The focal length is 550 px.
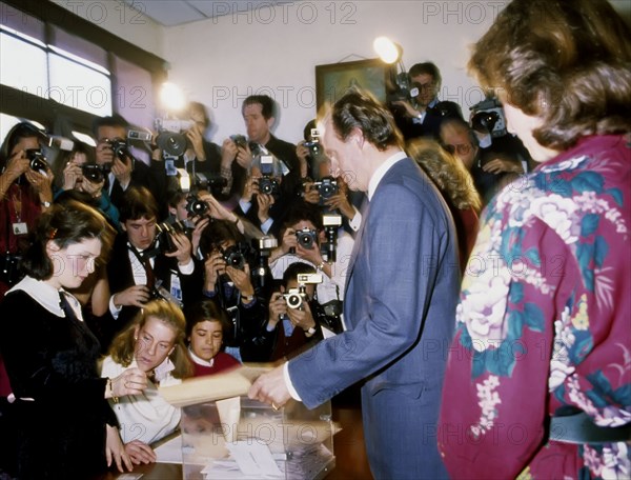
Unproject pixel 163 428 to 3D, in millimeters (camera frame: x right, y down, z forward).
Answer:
(-614, 763, 2242)

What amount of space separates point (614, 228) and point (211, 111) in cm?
394

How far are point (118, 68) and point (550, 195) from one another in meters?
3.79

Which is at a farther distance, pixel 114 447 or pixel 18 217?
pixel 18 217

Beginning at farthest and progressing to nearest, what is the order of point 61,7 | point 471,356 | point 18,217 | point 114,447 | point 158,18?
point 158,18 > point 61,7 > point 18,217 > point 114,447 > point 471,356

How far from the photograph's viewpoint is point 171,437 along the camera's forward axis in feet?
6.03

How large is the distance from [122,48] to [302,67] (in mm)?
1270

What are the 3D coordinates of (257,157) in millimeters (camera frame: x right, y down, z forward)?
(-387, -547, 3680)

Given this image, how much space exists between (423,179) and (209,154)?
2824mm

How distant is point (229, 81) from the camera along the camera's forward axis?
424 cm

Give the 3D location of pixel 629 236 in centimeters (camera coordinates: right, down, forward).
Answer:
(36, 0, 64)

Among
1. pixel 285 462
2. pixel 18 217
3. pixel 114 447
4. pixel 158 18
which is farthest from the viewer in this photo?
pixel 158 18

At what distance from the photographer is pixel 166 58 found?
432 cm

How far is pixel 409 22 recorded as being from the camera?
3.87m

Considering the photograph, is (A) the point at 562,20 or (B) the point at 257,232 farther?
(B) the point at 257,232

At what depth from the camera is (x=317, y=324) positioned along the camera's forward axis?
3258 millimetres

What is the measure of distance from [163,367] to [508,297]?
2.10 metres

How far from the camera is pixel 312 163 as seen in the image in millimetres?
3654

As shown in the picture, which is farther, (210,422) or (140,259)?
(140,259)

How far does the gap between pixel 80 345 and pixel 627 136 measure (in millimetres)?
1744

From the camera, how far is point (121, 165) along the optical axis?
347cm

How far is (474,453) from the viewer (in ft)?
2.30

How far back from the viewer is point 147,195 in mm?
3422
